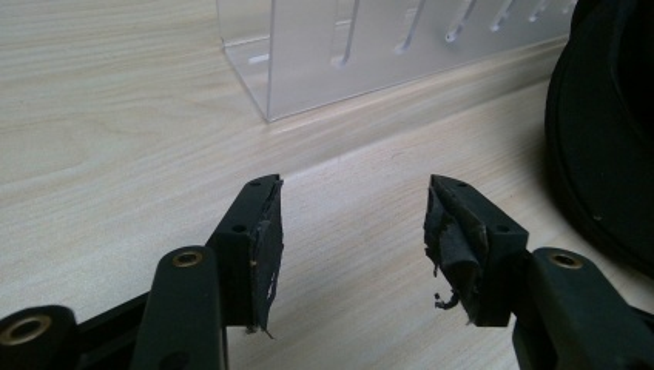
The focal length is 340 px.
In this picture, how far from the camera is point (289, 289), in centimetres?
13.3

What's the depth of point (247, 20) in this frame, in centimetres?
19.5

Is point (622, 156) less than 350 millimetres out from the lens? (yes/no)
Yes

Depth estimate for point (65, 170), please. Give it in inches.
5.6

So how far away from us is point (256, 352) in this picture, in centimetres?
11.9

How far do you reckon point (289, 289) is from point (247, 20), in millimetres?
154

